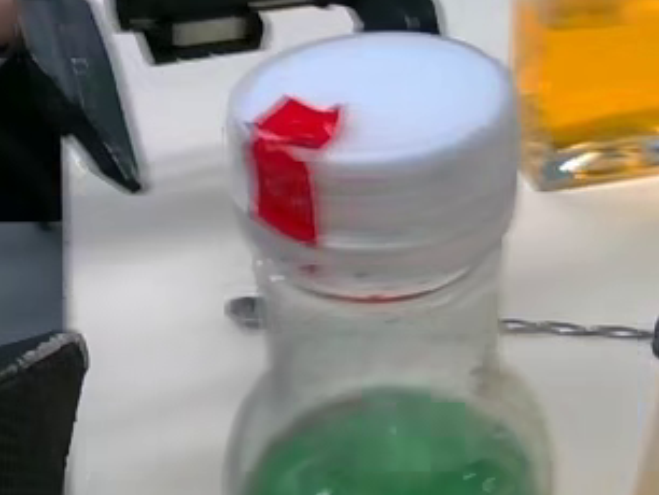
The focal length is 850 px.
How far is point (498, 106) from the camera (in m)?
0.10
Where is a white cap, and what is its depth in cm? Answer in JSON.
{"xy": [414, 175], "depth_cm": 9.7}
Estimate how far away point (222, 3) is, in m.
0.23
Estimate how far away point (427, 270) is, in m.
0.11
